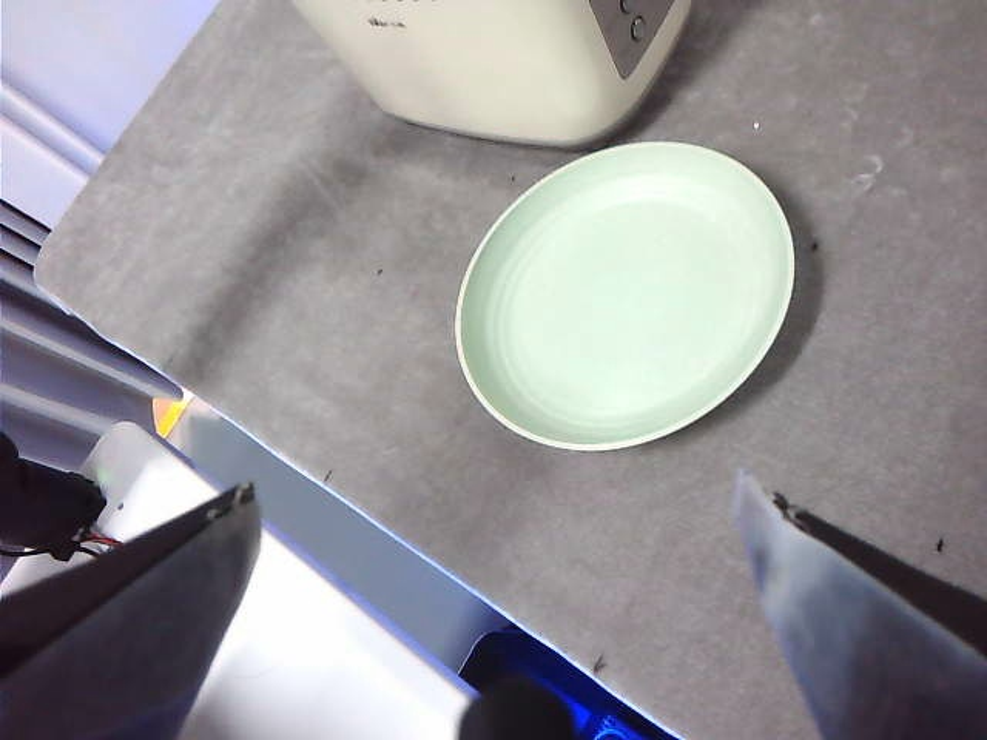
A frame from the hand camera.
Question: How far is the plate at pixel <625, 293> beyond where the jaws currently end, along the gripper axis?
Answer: 28.5 cm

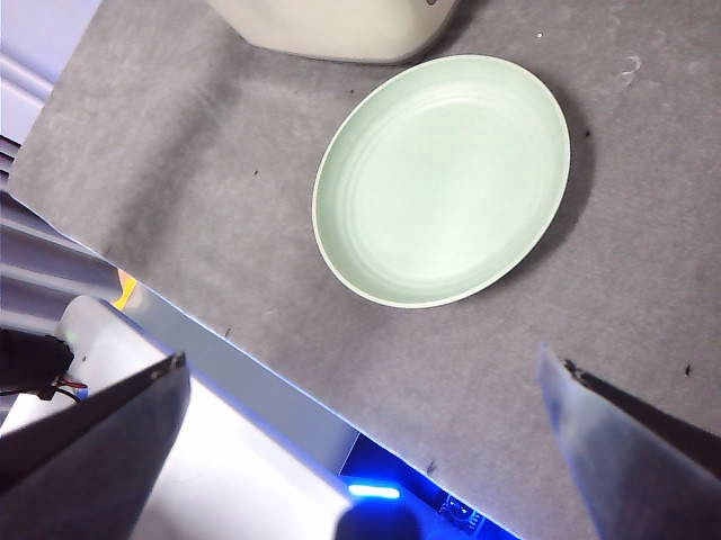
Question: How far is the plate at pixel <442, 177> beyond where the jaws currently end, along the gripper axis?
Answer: 26.9 cm

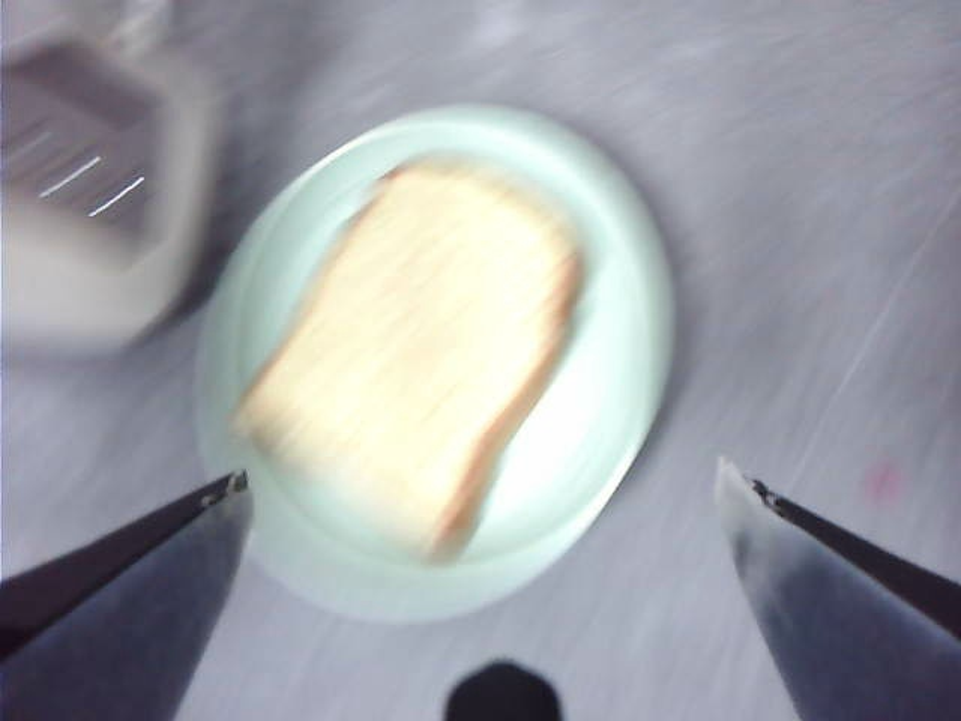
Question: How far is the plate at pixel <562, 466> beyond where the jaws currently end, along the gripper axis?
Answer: 10.8 cm

